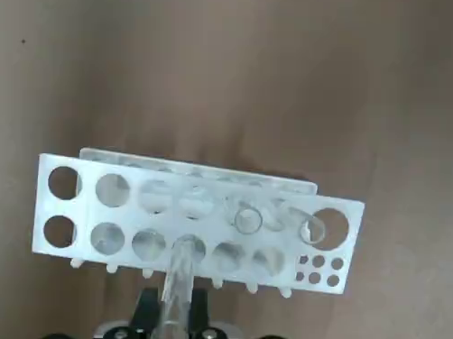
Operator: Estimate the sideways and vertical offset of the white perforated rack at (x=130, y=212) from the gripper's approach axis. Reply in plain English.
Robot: The sideways and vertical offset from the gripper's axis to the white perforated rack at (x=130, y=212) is 3.6 cm to the left and 2.8 cm up.
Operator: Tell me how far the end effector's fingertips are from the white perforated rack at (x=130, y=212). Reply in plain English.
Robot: About 9.3 cm from the white perforated rack at (x=130, y=212).
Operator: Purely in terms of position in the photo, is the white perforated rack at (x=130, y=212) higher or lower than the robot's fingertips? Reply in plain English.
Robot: In the photo, the white perforated rack at (x=130, y=212) appears higher than the robot's fingertips.
